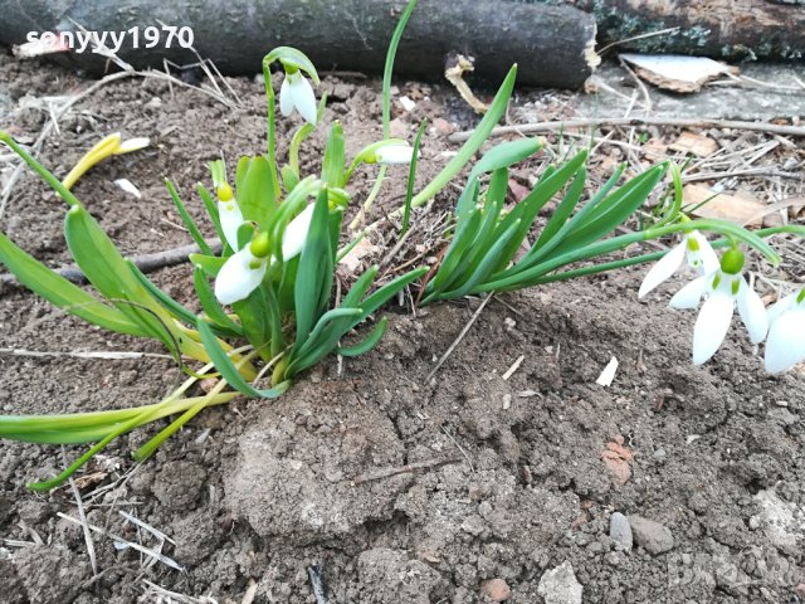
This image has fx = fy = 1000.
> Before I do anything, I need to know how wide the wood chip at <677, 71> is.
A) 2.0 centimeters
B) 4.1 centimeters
A
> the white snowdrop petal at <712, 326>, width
0.9 centimeters
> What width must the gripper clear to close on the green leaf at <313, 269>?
1.0 centimeters
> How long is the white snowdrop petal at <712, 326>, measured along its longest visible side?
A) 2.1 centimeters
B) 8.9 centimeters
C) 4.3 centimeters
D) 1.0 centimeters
A
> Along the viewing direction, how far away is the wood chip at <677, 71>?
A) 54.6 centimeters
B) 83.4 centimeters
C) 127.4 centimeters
A
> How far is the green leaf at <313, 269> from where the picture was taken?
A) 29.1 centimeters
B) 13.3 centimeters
A
